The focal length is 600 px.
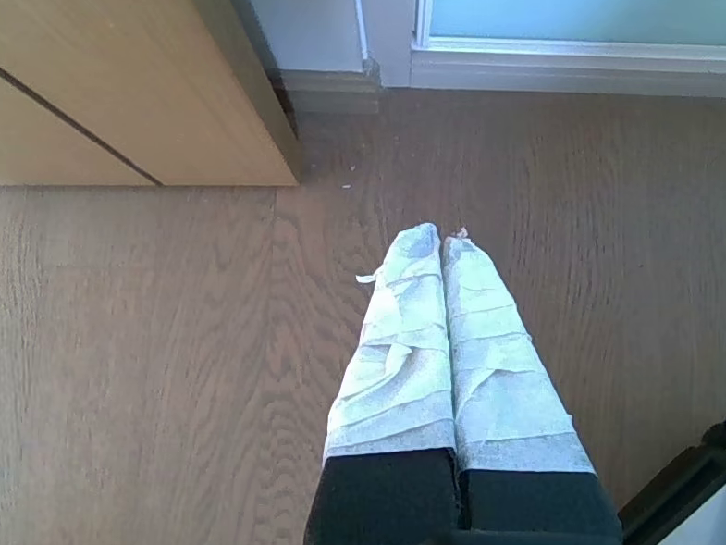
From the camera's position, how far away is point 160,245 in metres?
0.675

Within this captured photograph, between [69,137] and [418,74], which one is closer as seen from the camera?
[69,137]

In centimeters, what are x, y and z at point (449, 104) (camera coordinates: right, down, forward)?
(10.0, -19.3, 68.9)

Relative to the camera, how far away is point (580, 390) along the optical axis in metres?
0.637

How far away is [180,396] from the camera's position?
0.651m

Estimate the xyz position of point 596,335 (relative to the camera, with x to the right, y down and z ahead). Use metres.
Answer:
(0.253, 0.068, 0.645)

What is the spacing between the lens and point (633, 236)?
0.658m

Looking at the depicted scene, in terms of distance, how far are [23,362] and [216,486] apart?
25.4cm

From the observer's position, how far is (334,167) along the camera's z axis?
2.240 feet

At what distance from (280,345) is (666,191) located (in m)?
0.462

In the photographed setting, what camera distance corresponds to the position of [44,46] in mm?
363

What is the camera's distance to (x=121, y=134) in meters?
0.510

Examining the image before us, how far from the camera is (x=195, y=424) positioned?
647 mm

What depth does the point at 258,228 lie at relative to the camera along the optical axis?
0.675 m

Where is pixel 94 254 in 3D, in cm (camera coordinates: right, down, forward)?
(-29.9, -2.0, 67.6)

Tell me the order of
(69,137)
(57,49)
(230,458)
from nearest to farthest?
(57,49), (69,137), (230,458)

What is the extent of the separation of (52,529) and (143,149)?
416 mm

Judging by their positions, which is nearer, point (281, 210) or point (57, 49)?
point (57, 49)

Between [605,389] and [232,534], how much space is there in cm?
42.4

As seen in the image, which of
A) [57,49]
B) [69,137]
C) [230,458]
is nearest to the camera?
[57,49]

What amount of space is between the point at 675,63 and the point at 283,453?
0.584 m

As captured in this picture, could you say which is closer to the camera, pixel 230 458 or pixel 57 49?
pixel 57 49

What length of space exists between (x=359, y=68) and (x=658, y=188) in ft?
1.175
